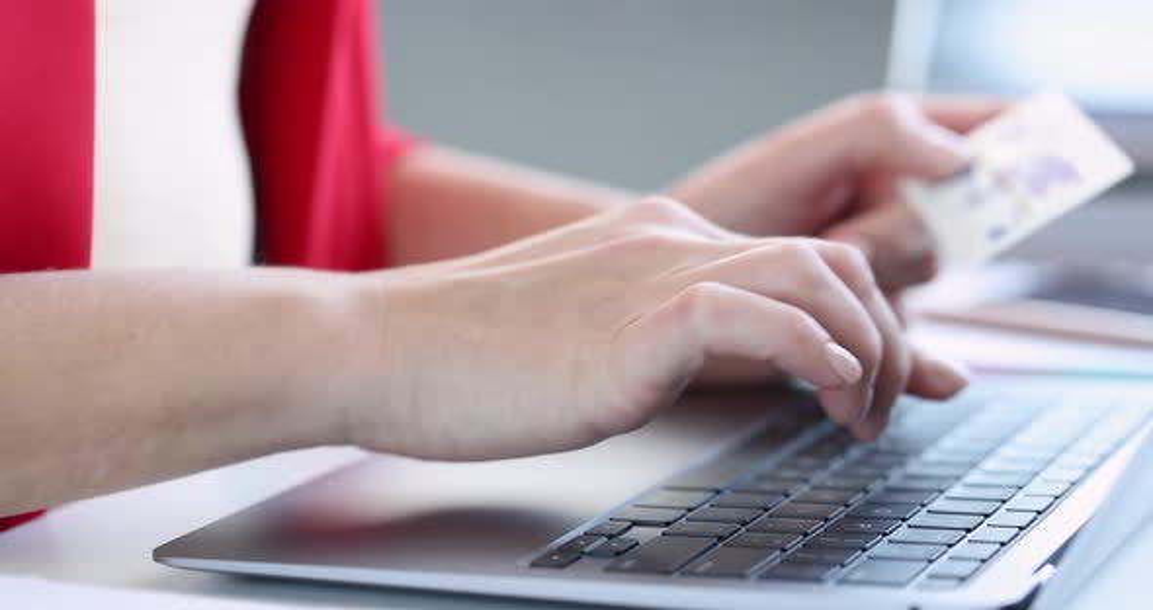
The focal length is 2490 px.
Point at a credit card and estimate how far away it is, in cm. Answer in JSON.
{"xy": [1019, 178], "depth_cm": 99.0}
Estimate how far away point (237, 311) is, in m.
0.752
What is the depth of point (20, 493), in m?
0.729
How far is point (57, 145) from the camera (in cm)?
79.8
